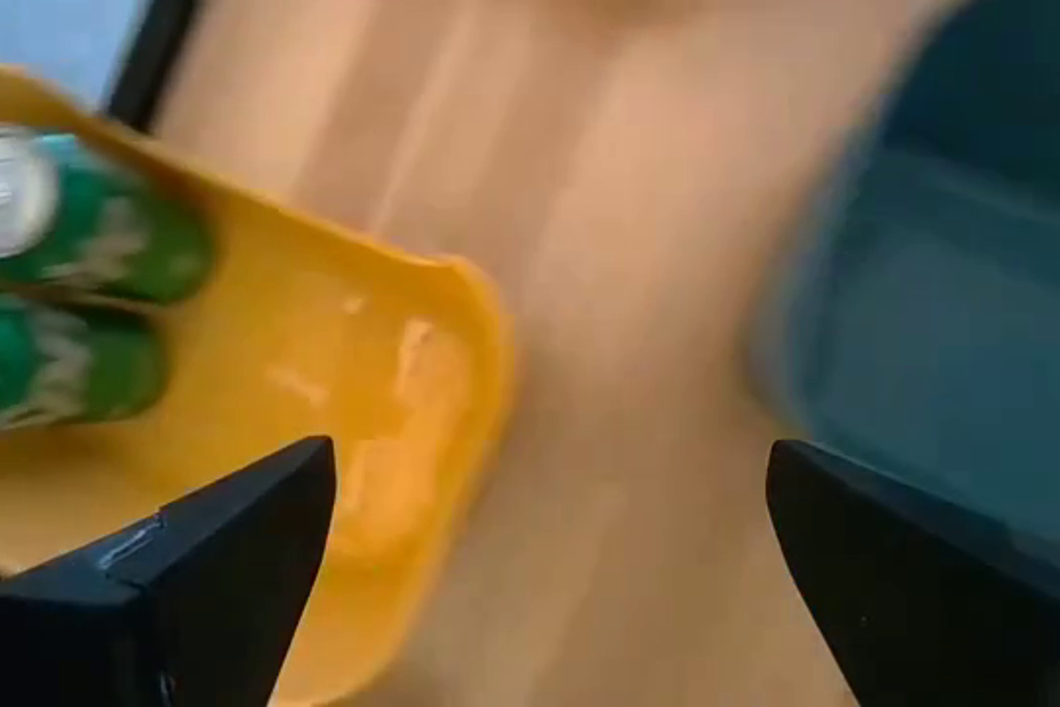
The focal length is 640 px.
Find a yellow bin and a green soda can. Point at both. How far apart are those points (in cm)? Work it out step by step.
Yellow bin: at (338, 336), depth: about 35.6 cm
Green soda can: at (50, 215), depth: about 25.1 cm
Gap in the image plane: about 10.3 cm
Depth gap = 35.6 - 25.1 = 10.5 cm
Distance = sqrt(gap in the image plane^2 + depth gap^2) = sqrt(10.3^2 + 10.5^2) = 14.7 cm
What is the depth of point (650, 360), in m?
0.344
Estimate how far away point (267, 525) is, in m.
0.084
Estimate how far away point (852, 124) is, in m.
0.340
